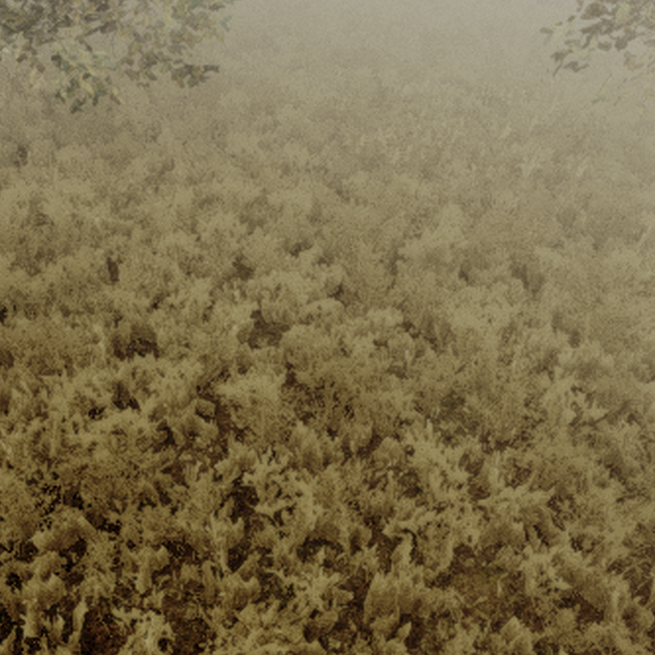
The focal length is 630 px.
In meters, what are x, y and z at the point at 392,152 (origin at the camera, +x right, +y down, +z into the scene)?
(0.95, -2.59, 9.39)

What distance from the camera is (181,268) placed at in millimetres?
7216

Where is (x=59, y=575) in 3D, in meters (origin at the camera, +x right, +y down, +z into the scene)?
(-1.79, 1.66, 4.15)

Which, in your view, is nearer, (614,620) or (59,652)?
(59,652)

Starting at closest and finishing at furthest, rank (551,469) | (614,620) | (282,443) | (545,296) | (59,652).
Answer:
(59,652)
(614,620)
(551,469)
(282,443)
(545,296)

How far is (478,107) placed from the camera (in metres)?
11.9

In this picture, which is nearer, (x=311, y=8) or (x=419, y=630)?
(x=419, y=630)

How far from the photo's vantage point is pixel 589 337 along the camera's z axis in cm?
648

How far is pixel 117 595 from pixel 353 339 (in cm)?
322

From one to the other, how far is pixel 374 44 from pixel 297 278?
36.8 feet

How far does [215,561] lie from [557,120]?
1001 centimetres

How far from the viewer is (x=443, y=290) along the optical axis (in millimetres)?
6433

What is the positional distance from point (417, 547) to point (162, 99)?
10.4 meters

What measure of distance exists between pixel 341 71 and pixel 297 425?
37.7 ft

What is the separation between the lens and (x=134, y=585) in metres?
4.20

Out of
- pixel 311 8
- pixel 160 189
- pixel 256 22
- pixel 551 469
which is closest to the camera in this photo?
pixel 551 469

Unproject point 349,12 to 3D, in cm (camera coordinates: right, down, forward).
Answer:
(65, -968, 1951)

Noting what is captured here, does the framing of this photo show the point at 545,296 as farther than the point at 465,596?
Yes

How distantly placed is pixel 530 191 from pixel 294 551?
22.6 ft

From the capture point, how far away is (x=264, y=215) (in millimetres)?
8275

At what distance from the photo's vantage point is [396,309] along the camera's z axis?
6.46 m

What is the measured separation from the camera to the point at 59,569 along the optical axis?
4125mm

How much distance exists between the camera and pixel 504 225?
7915mm
